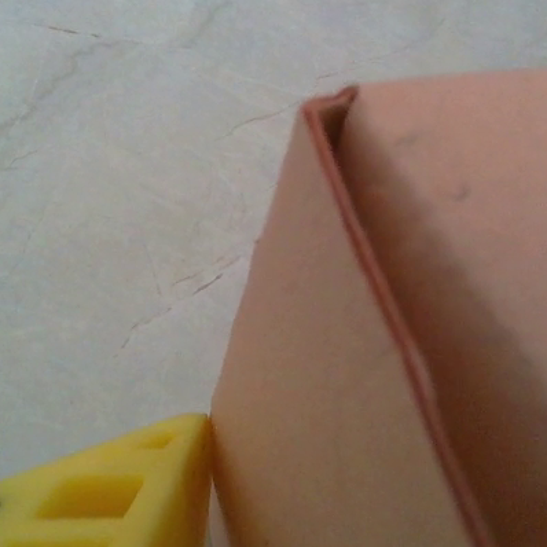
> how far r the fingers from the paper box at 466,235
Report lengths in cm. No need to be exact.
~6 centimetres.
